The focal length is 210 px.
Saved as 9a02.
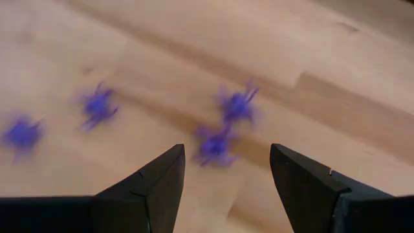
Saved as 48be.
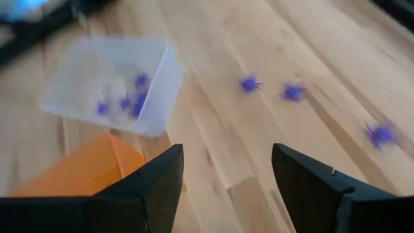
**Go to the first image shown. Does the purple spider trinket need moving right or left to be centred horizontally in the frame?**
right

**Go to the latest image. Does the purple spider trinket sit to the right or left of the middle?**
right

